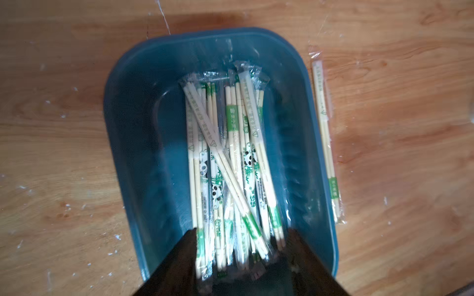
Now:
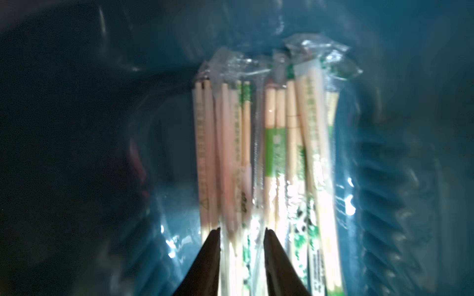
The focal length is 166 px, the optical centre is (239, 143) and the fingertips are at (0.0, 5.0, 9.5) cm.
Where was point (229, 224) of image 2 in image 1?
[207, 156]
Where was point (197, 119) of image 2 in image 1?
[187, 101]
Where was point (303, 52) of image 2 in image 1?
[241, 68]
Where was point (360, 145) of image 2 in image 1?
[277, 117]
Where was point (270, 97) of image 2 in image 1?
[227, 90]
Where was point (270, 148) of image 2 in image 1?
[229, 116]
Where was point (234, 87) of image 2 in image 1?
[206, 86]
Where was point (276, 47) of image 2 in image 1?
[230, 67]
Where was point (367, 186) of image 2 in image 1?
[283, 139]
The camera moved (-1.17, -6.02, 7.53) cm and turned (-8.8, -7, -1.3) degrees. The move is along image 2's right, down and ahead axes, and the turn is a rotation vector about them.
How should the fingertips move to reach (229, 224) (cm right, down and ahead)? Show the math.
Same point in image 1: (207, 156)
Lens distortion: small
With the camera's turn undone = (207, 156) rotated by (8.8, 7, 1.3) degrees = (228, 130)
Disparity in y = 130 - 224 = -94 px
Pixels from centre = 130 - 143 = -13 px
Depth = (focal length * move down - pixels from centre * move ahead) / disparity = (166 * (-6.02) - (-13) * 7.53) / (-94) = (-999.32 - (-97.89)) / (-94) = -901.43 / (-94) = 9.6 cm
Right of the camera: about -0.6 cm
Down from the camera: about 4.4 cm
From the fingertips = (right, down, depth) - fingertips = (-0.6, 4.4, 9.6) - (0.0, 5.0, 9.5) = (-0.6, -0.6, 0.1) cm
Between the fingers? yes
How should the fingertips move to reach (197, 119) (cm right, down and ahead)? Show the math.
Same point in image 1: (187, 101)
Lens distortion: small, but non-square pixels can throw off triangulation
Estimated depth: about 9.4 cm
Right of the camera = (x - centre x) * depth / focal length = (197 - 239) * 9.4 / 166 = -2.4 cm
Down from the camera = (y - centre y) * depth / focal length = (119 - 143) * 9.4 / 166 = -1.4 cm
From the fingertips = (right, down, depth) - fingertips = (-2.4, -1.4, 9.4) - (0.0, 5.0, 9.5) = (-2.4, -6.4, -0.1) cm
Between the fingers? no
